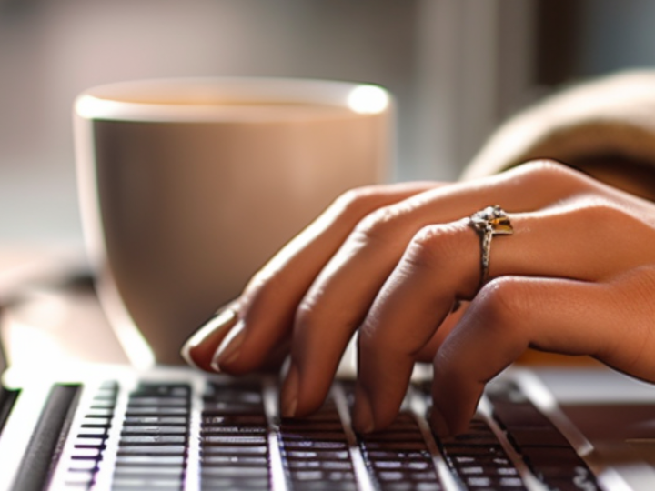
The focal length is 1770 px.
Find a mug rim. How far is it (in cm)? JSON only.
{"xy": [234, 98], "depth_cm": 53.0}
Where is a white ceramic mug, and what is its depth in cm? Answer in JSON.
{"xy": [213, 187], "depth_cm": 46.5}
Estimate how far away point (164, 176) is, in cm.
46.1
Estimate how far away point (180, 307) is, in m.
0.48
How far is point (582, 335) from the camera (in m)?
0.40
